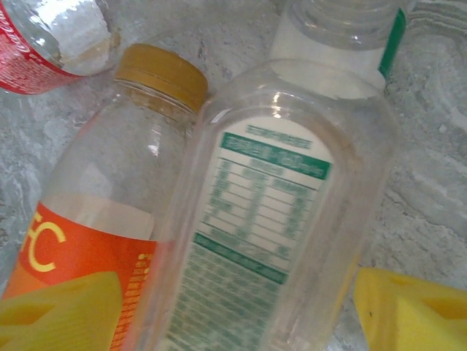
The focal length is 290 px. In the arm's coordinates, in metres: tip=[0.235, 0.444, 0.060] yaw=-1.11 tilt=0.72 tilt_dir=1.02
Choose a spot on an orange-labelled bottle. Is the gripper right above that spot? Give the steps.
Orange-labelled bottle: pixel (87, 240)
Where the gripper would land: (237, 283)
Offset right in the picture ≈ -0.045 m
Offset up in the picture ≈ 0.015 m
Picture right, in the arm's axes = (cos(yaw), sin(yaw)) = (cos(-1.11), sin(-1.11)) = (0.445, -0.896)
Picture up, in the arm's axes = (-sin(yaw), cos(yaw)) = (0.896, 0.445)
Move = offset right × picture right + offset up × picture up = -0.045 × (0.445, -0.896) + 0.015 × (0.896, 0.445) = (-0.007, 0.047) m
Goal = tip + move = (0.235, 0.444) + (-0.007, 0.047) = (0.228, 0.491) m
Distance to move = √((-0.007)² + 0.047²) = 0.048 m
Lined up (within 0.02 m)? 0.048 ≥ 0.02, so no
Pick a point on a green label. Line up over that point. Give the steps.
Green label: pixel (277, 220)
Where the gripper would land: (237, 283)
Offset right in the picture ≈ 0.021 m
Offset up in the picture ≈ 0.021 m
Picture right, in the arm's axes = (cos(yaw), sin(yaw)) = (cos(-1.11), sin(-1.11)) = (0.445, -0.896)
Picture up, in the arm's axes = (-sin(yaw), cos(yaw)) = (0.896, 0.445)
Move = offset right × picture right + offset up × picture up = 0.021 × (0.445, -0.896) + 0.021 × (0.896, 0.445) = (0.028, -0.009) m
Goal = tip + move = (0.235, 0.444) + (0.028, -0.009) = (0.263, 0.435) m
Distance to move = √(0.028² + (-0.009)²) = 0.029 m
Lined up before the move (within 0.02 m)? 0.029 ≥ 0.02, so no
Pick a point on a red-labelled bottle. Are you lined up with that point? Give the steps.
Red-labelled bottle: pixel (44, 44)
Where the gripper would land: (237, 283)
Offset right in the picture ≈ -0.093 m
Offset up in the picture ≈ 0.105 m
Picture right, in the arm's axes = (cos(yaw), sin(yaw)) = (cos(-1.11), sin(-1.11)) = (0.445, -0.896)
Picture up, in the arm's axes = (-sin(yaw), cos(yaw)) = (0.896, 0.445)
Move = offset right × picture right + offset up × picture up = -0.093 × (0.445, -0.896) + 0.105 × (0.896, 0.445) = (0.053, 0.130) m
Goal = tip + move = (0.235, 0.444) + (0.053, 0.130) = (0.288, 0.574) m
Distance to move = √(0.053² + 0.130²) = 0.140 m
Lined up (within 0.02 m)? 0.140 ≥ 0.02, so no
